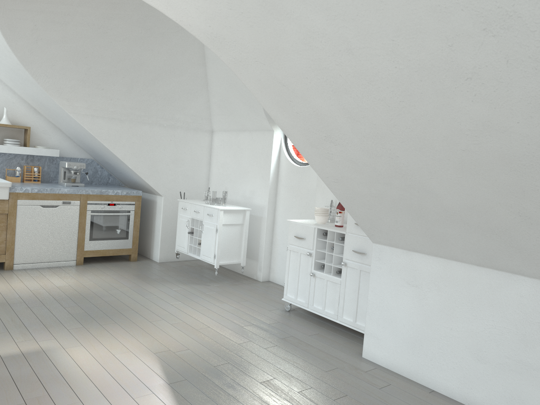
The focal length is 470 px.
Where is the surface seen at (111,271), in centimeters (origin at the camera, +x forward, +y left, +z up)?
(572, 194, -101)

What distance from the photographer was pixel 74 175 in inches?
248

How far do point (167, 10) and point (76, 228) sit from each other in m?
4.05

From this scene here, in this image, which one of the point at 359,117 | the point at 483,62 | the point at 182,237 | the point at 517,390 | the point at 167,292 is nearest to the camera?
the point at 483,62

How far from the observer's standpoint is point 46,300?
4.42m

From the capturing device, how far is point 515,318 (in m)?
2.81

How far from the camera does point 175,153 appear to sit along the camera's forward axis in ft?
21.1

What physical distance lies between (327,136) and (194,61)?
3.21 m

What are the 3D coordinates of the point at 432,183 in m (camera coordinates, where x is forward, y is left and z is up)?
(2.50, -0.87, 0.03)

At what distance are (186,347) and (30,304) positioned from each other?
1691 mm

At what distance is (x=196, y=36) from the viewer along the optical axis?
2.60 m

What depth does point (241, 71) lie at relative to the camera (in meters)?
2.64

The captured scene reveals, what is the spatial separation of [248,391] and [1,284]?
3.21m

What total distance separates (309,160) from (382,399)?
161 cm

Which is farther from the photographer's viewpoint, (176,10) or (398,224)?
(398,224)

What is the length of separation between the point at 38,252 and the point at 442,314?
4.60 meters

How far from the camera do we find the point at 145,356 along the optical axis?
3.36 metres

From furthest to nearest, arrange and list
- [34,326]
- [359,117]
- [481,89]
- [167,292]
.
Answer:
1. [167,292]
2. [34,326]
3. [359,117]
4. [481,89]

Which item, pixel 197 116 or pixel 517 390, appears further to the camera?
pixel 197 116

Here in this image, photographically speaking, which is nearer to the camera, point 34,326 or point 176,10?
point 176,10

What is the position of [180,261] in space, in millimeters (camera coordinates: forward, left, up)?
(6563, 1262, -1030)

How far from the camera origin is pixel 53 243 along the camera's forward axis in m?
5.66

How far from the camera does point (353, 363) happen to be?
139 inches
